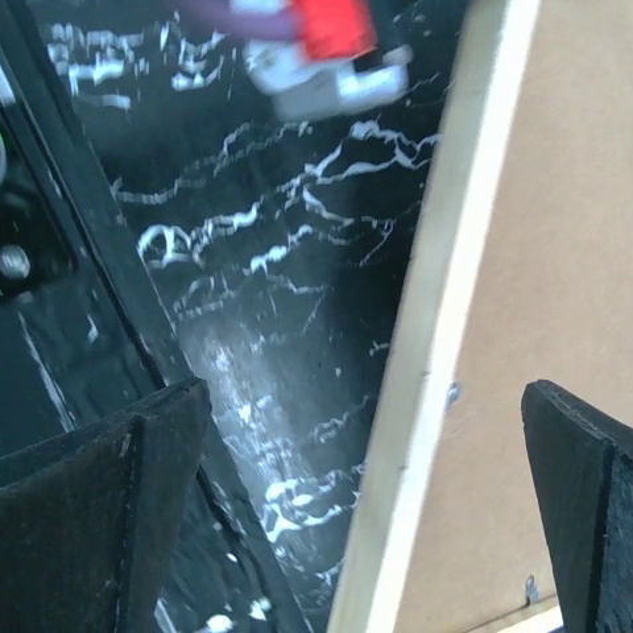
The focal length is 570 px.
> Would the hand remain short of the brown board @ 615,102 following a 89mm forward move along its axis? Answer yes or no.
yes
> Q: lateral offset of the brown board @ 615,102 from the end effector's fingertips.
119mm right
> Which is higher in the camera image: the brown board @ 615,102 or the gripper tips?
the brown board @ 615,102
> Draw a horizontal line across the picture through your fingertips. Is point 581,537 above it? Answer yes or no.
no
